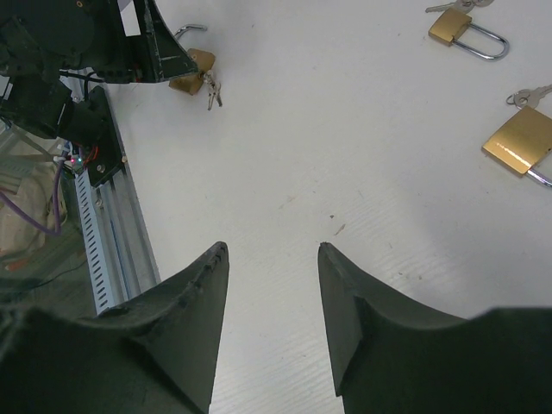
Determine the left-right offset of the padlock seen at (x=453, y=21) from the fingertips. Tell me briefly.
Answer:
17.2 centimetres right.
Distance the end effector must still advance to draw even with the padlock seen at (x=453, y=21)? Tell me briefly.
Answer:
26.5 centimetres from the fingertips.
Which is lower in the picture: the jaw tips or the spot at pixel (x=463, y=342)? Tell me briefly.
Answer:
The spot at pixel (x=463, y=342) is lower in the picture.
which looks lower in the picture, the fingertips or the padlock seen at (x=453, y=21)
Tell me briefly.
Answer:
In the picture, the fingertips appear lower than the padlock seen at (x=453, y=21).
